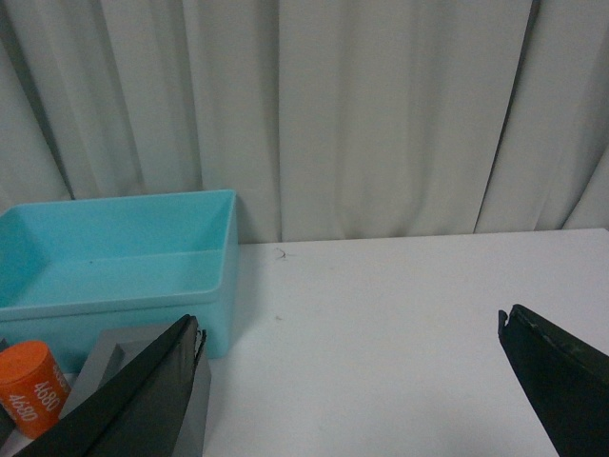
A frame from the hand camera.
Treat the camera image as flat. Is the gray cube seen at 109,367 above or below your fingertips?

Below.

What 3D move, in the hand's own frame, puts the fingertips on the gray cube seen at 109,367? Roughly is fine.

Left: 7 inches, down: 7 inches, forward: 6 inches.

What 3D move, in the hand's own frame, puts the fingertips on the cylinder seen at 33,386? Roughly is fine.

Left: 9 inches, down: 8 inches, forward: 5 inches.

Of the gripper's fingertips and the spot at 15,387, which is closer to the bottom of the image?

The spot at 15,387.

